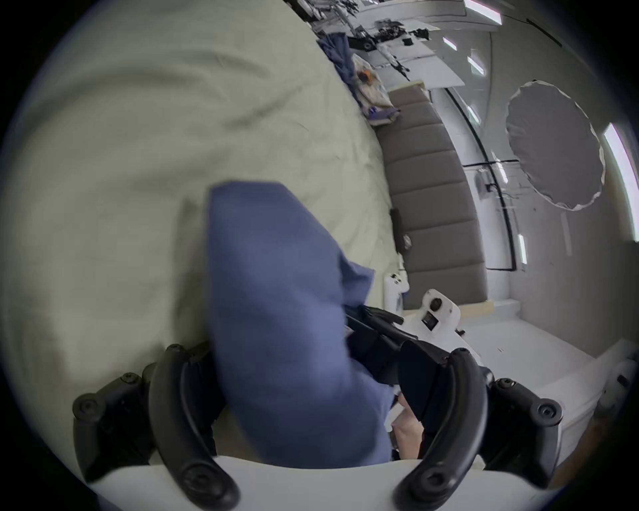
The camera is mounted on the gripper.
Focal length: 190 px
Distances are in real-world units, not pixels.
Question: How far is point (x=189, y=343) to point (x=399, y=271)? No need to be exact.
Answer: 69 centimeters

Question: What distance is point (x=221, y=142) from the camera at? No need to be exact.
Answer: 9 centimeters

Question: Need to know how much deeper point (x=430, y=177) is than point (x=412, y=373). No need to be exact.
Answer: 55 centimeters

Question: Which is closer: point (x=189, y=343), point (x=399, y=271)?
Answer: point (x=189, y=343)

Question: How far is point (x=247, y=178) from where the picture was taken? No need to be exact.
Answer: 11 centimeters

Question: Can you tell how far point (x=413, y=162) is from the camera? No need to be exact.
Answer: 67 centimeters

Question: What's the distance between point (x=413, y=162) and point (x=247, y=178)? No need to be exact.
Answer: 79 centimeters

